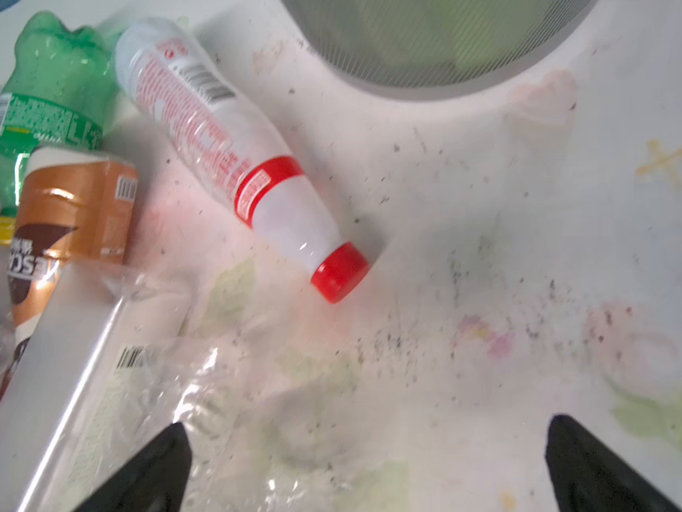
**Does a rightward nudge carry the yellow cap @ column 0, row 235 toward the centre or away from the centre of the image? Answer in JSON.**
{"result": "toward the centre"}

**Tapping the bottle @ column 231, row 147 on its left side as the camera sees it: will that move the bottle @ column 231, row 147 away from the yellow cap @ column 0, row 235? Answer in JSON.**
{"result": "yes"}

